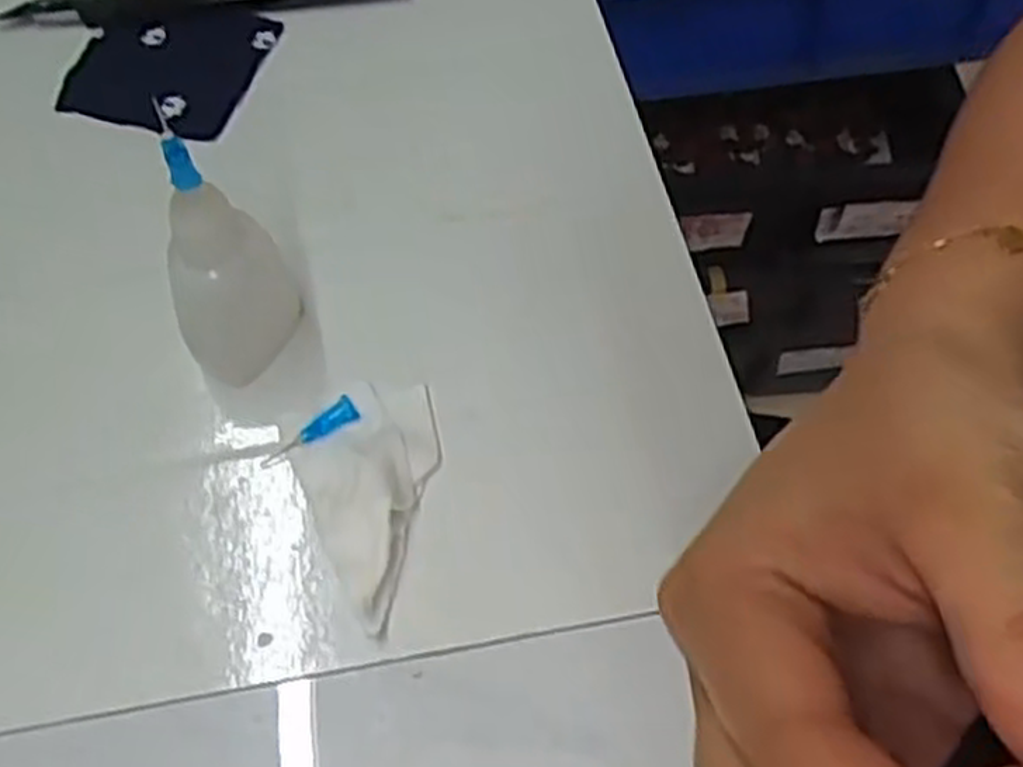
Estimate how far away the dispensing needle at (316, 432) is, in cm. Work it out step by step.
Opposite edges: (261, 464), (360, 412)
Actual span ≈ 3.1 cm
Span in the image = √((360 - 261)² + (464 - 412)²) = 112 px
Focal length ≈ 1070 px
Distance = focal length · actual span / span in the image = 1070 · 3.1 / 112 = 29.6 cm
